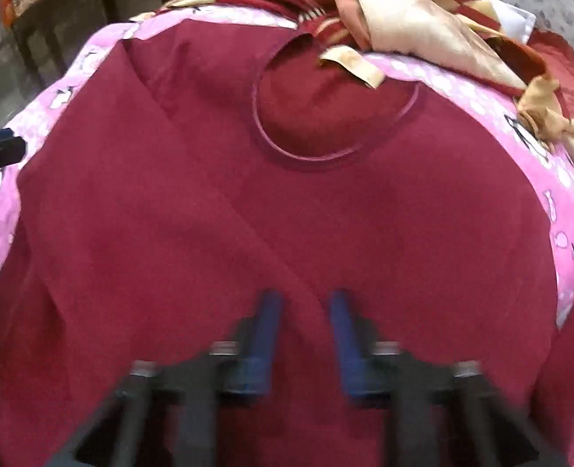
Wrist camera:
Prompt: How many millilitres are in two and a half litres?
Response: 2,500 millilitres

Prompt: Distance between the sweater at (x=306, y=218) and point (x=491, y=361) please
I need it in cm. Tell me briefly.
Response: Close to 11.9cm.

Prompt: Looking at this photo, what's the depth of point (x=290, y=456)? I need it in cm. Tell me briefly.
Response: It's about 9.2cm away.

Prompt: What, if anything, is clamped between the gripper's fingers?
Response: Nothing, the fingers are apart

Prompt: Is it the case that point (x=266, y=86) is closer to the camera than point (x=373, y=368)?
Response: No

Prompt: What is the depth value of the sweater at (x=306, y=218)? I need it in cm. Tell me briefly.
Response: 13.1cm, roughly.

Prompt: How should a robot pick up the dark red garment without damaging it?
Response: Pinch a fold of it gently and lift slowly so it doesn't snag or stretch.

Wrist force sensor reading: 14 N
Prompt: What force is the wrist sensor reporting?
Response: 14 N

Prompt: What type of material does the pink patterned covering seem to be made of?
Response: Soft fabric

